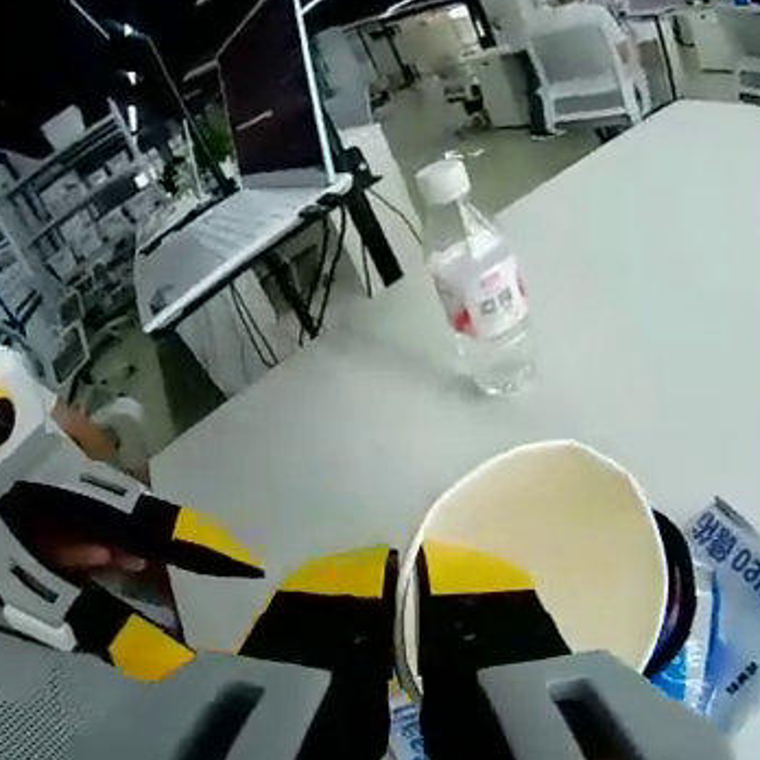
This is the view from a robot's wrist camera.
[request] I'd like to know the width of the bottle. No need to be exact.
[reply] Something like 6 centimeters.
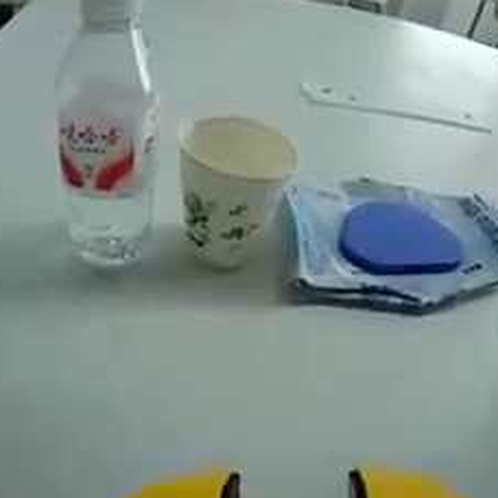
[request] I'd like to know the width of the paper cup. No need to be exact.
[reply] Something like 6 centimeters.
